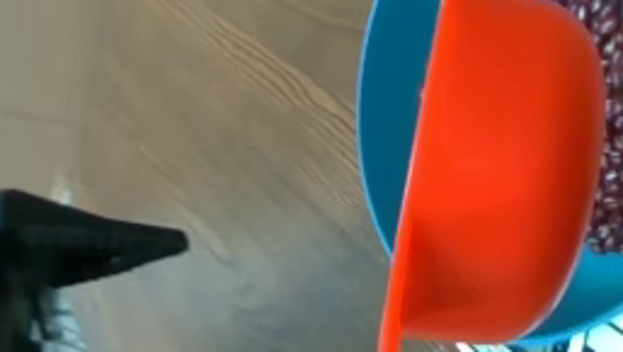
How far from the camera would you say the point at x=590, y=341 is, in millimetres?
305 mm.
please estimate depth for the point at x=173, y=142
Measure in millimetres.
755 mm.
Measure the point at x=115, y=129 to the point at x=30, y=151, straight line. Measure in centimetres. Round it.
I'd say 18 cm.
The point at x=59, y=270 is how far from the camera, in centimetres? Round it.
Roughly 38 cm from the viewpoint.
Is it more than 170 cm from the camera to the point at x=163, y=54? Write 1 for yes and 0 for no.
0
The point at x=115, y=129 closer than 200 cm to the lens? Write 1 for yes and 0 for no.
1
